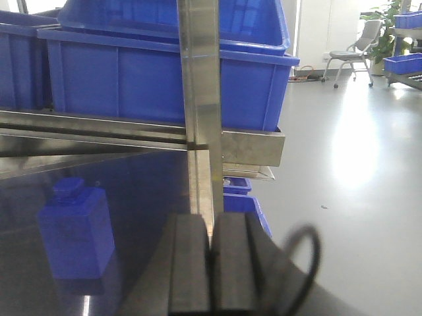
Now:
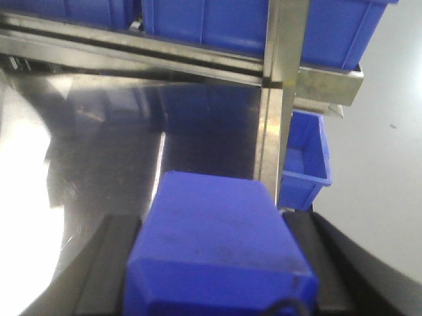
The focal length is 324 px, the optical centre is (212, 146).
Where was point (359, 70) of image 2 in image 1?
[279, 131]
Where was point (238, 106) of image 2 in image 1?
[163, 168]
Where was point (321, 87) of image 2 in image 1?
[247, 149]
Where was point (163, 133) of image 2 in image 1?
hidden
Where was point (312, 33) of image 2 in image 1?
[229, 98]
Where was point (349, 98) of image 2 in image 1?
[276, 158]
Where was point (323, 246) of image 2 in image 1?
on the gripper
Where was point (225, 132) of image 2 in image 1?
[150, 192]
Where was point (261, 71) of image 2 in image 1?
[185, 139]
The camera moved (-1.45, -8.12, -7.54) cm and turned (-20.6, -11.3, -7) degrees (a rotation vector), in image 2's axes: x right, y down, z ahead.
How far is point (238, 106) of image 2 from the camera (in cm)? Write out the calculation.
Same point in image 1: (163, 168)
Lens distortion: small
Corrected for the turn = (163, 168) rotated by (20.6, 11.3, 7) degrees = (232, 47)
Disparity in y = 47 − 106 = -59 px
Pixels from centre = 47 − 146 = -99 px
Depth = (focal length × move down − pixels from centre × move ahead) / disparity = (324 × (-8.12) − (-99) × (-7.54)) / (-59) = (-2630.88 − 746.46) / (-59) = -3377.34 / (-59) = 57.2 cm
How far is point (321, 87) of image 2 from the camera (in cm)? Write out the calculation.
Same point in image 1: (247, 149)
Lens distortion: small
Corrected for the turn = (247, 149) rotated by (20.6, 11.3, 7) degrees = (326, 34)
Disparity in y = 34 − 87 = -53 px
Pixels from centre = 34 − 146 = -112 px
Depth = (focal length × move down − pixels from centre × move ahead) / disparity = (324 × (-8.12) − (-112) × (-7.54)) / (-53) = (-2630.88 − 844.48) / (-53) = -3475.36 / (-53) = 65.6 cm
